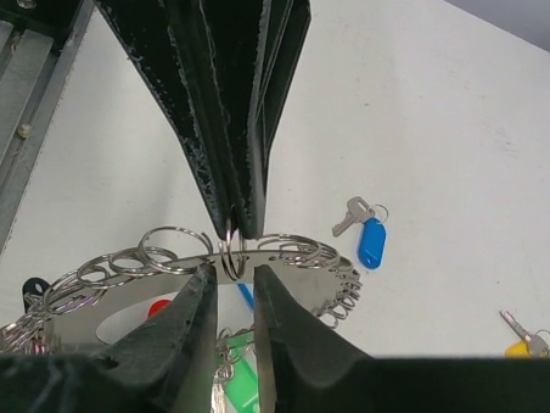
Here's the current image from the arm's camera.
Looking at the frame, which way is the blue-tagged key at [370, 240] from the yellow-tagged key at [523, 345], up or down?
up
to avoid bumping into the yellow-tagged key at [523, 345], should the gripper go left or right?
left
Name the horizontal side of the blue-tagged key at [370, 240], as seen in the picture, where the gripper is.
left
Is the gripper's fingertip position short of the blue-tagged key at [370, 240] after moving 0.06 metres forward?
yes
